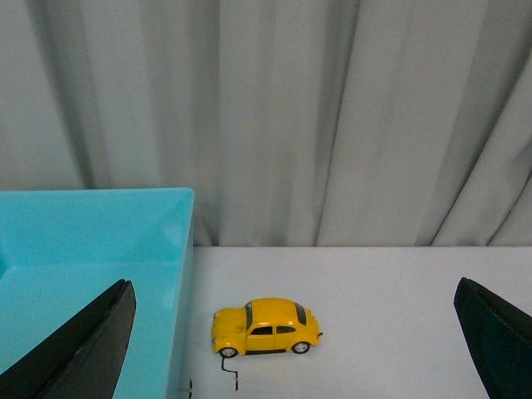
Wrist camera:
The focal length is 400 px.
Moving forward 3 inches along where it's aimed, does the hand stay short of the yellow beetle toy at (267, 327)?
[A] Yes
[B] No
A

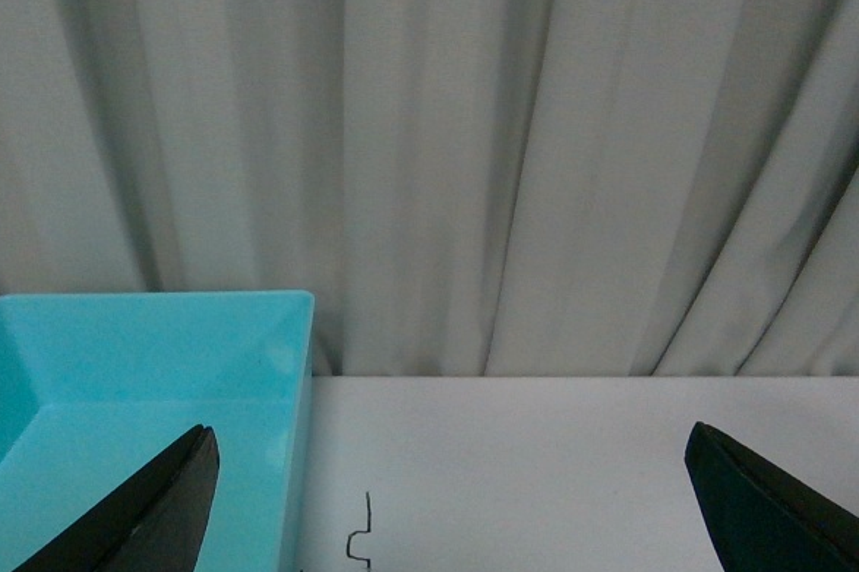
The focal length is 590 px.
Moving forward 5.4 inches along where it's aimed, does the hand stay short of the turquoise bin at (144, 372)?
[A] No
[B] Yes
B

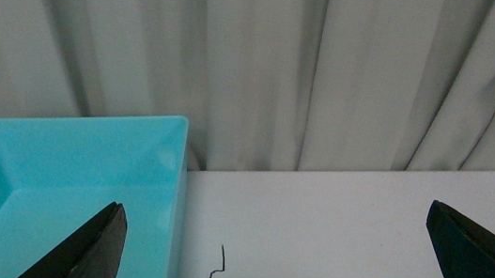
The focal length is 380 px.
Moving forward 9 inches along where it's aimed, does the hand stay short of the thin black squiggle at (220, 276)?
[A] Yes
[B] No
B

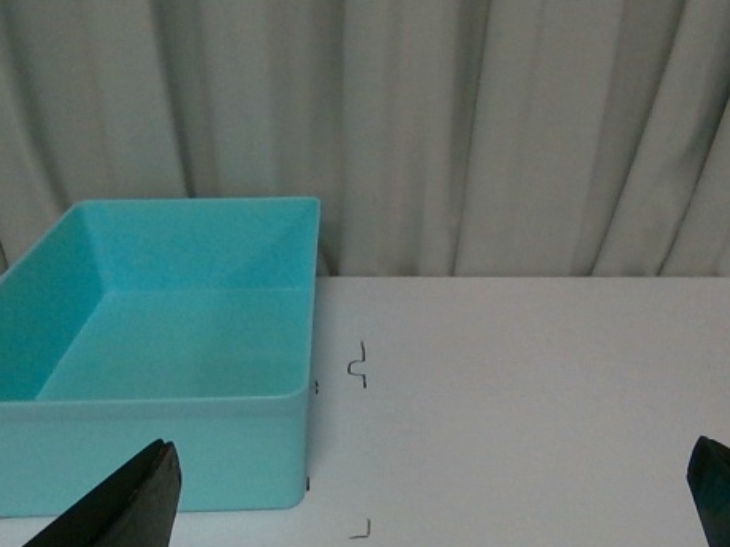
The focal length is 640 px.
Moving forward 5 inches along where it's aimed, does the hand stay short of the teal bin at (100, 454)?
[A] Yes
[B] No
A

